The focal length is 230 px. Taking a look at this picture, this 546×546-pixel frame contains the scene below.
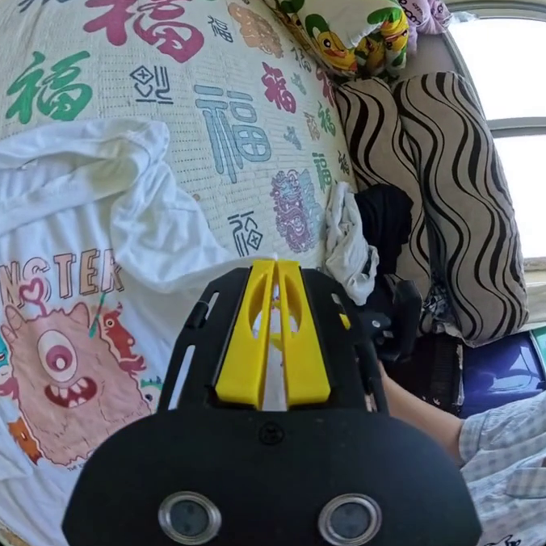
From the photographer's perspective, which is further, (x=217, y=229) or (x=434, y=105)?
(x=434, y=105)

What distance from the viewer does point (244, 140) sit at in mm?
412

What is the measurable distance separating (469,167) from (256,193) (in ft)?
2.923

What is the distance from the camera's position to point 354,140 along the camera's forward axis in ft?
2.682

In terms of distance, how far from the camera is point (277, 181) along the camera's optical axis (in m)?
0.491

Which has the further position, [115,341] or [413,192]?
[413,192]

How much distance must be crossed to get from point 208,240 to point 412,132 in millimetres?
934

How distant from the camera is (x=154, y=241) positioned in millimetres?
292

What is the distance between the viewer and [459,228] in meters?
0.737

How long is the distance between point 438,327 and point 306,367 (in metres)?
1.210

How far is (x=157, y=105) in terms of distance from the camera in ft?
0.887

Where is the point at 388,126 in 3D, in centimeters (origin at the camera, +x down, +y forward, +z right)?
(-59.9, 74.3, 48.0)

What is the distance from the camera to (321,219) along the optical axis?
0.638m

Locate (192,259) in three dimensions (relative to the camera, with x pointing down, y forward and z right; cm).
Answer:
(-1.9, 33.7, -12.4)

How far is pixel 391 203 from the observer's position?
735 mm

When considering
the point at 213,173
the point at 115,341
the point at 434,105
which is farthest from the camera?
the point at 434,105

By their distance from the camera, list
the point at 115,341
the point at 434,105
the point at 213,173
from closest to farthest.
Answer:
the point at 115,341 < the point at 213,173 < the point at 434,105

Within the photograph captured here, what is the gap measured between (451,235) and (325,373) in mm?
1030

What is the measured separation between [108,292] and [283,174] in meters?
0.440

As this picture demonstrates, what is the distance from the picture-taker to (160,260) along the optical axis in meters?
0.299

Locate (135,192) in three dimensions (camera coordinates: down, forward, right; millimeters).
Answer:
(-107, 266, -190)

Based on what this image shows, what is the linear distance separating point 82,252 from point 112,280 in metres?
0.053

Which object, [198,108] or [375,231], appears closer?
[198,108]
